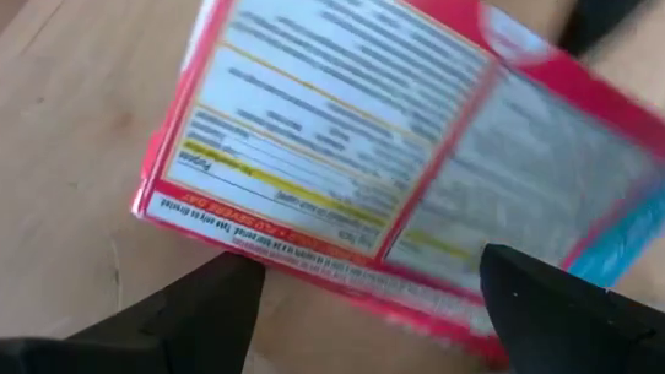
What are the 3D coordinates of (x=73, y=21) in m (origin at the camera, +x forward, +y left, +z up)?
(0.100, 0.066, 0.042)

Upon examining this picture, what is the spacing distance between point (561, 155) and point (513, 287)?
0.108ft

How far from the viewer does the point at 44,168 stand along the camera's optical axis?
99 millimetres

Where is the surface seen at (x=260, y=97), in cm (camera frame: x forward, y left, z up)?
(8.4, 1.5, 1.9)

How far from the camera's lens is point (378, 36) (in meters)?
0.080

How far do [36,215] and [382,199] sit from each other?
0.281ft

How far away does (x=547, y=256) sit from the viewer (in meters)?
0.105

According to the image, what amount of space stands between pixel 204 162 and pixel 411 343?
8.2cm

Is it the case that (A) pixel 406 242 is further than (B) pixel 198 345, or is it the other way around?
(A) pixel 406 242

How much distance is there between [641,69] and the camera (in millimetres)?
141

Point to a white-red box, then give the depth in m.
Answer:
[406,147], 0.091 m

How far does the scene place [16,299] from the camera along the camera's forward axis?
9.7 centimetres

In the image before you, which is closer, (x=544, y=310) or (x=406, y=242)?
(x=544, y=310)

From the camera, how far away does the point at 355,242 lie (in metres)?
0.099

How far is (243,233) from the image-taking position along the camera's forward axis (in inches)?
3.78

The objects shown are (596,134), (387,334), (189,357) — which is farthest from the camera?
(387,334)

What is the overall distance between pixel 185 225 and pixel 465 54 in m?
0.072

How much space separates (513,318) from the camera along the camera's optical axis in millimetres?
88
